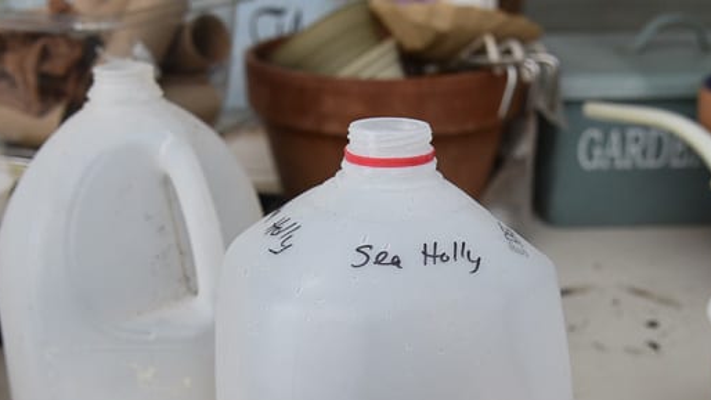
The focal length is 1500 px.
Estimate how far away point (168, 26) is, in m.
1.20
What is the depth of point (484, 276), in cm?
72.2
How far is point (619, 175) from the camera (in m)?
1.32
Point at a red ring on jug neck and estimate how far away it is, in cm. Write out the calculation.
Pixel: (389, 161)
Edges: (343, 158), (433, 159)
Apparent size = √((433 − 343)² + (159 − 158)²) = 90 px
Real size ≈ 4.4 cm
Depth = focal length × real size ÷ apparent size = 1500 × 4.4 ÷ 90 = 73.3 cm
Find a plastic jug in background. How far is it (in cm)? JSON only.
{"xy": [119, 258], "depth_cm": 88.6}
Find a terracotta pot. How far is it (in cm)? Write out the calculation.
Pixel: (346, 100)
Edges: (249, 103), (509, 116)
Apparent size = √((509 − 249)² + (116 − 103)²) = 260 px
Real size ≈ 20.6 cm
Depth = focal length × real size ÷ apparent size = 1500 × 20.6 ÷ 260 = 118.8 cm
